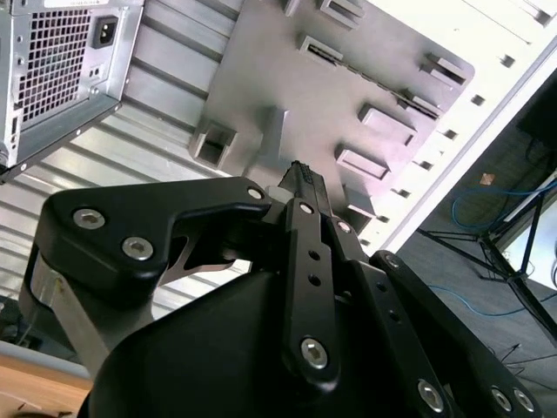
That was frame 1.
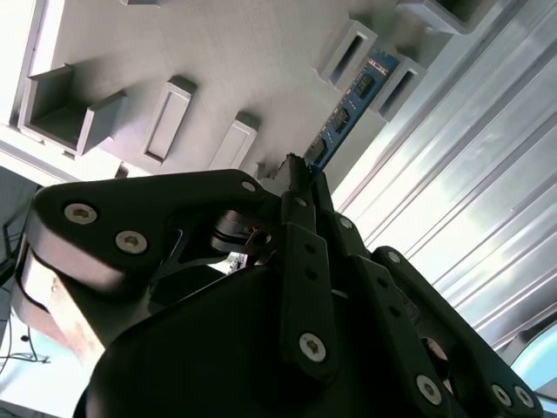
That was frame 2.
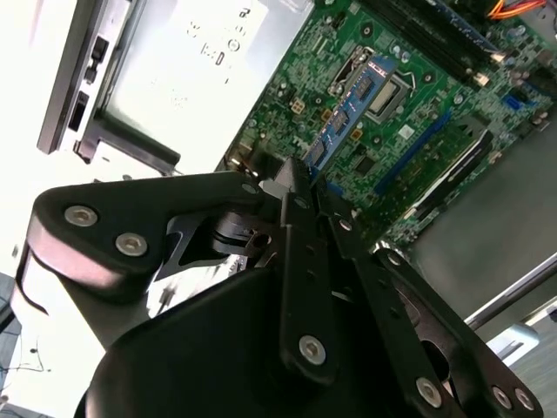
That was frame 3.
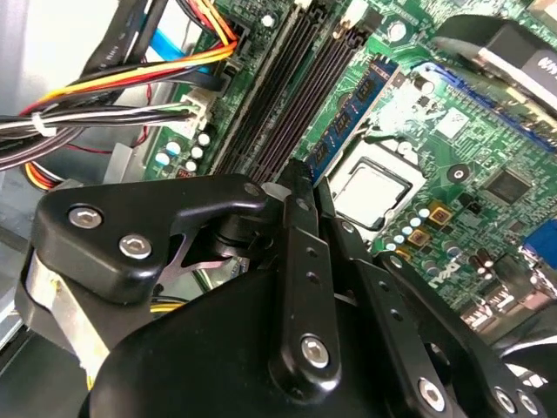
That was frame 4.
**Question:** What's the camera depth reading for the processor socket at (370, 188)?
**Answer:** 19.5 centimeters.

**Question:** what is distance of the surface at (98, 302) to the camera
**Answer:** 7.0 centimeters.

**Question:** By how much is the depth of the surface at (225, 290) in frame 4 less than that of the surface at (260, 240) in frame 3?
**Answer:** 3.8 centimeters.

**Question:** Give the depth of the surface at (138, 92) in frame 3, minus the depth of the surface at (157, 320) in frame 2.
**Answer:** 14.0 centimeters.

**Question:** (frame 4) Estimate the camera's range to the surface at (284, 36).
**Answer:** 15.4 centimeters.

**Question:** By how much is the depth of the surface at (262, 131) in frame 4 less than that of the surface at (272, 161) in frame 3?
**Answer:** 13.3 centimeters.

